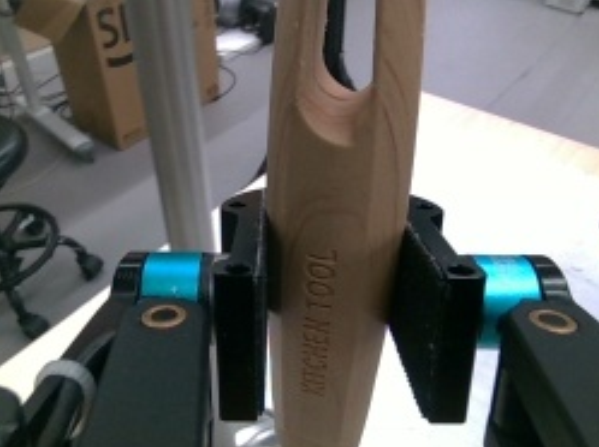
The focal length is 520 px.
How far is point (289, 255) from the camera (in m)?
0.10
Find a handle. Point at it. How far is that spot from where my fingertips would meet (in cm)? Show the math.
Where the fingertips would meet: pixel (321, 243), depth ≈ 11.4 cm
Handle: pixel (342, 130), depth ≈ 8.6 cm
Forward = object depth - fingertip depth = 8.6 - 11.4 = -2.8 cm
Right of the fingertips ≈ 0.1 cm
Down from the fingertips ≈ -2.0 cm
Distance = √(forward² + right² + down²) = √((-2.8)² + 0.1² + (-2.0)²) = 3.4 cm
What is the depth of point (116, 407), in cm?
5.4
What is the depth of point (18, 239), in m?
1.42
